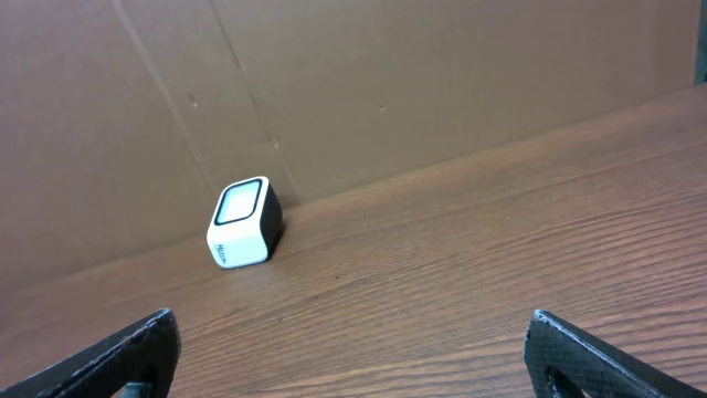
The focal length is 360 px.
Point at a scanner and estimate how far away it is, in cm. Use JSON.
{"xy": [242, 222], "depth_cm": 50.9}
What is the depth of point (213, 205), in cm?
67.9
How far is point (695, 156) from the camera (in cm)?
40.0
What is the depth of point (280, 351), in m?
0.35
